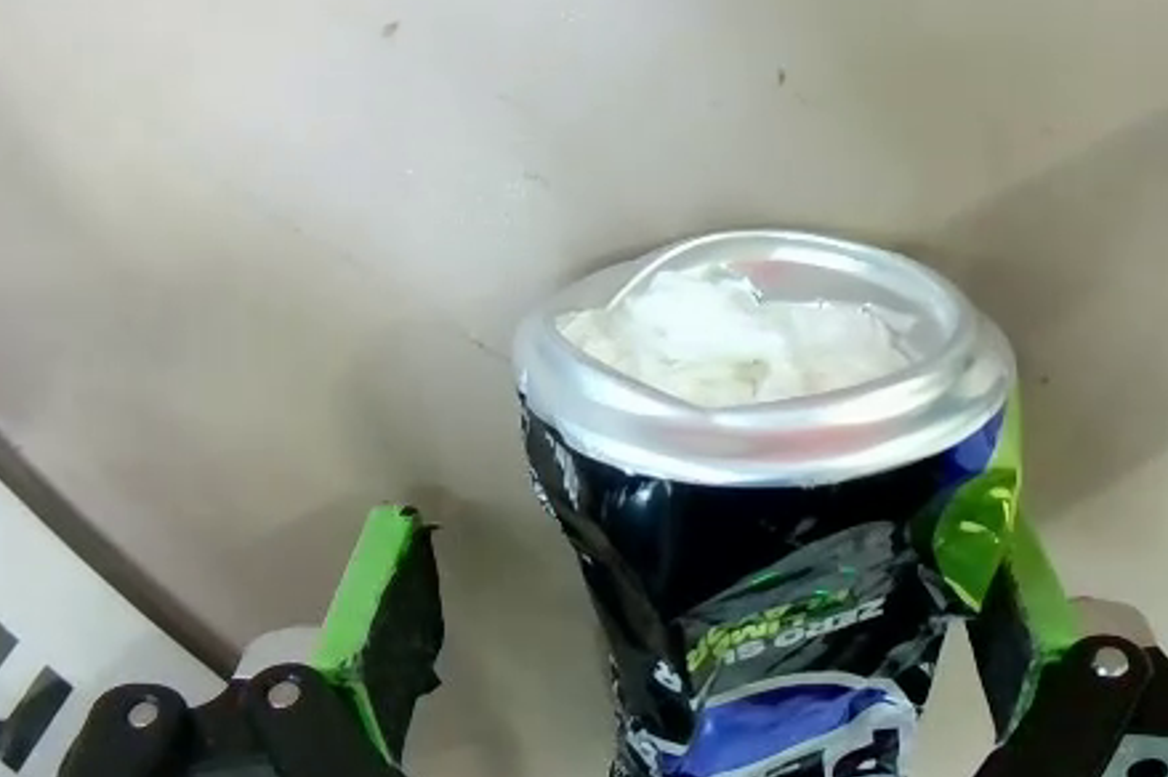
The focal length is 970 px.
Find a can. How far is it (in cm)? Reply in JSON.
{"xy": [783, 552], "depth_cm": 9.5}
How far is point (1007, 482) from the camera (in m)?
0.10
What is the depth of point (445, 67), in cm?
12.6
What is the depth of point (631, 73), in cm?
12.6
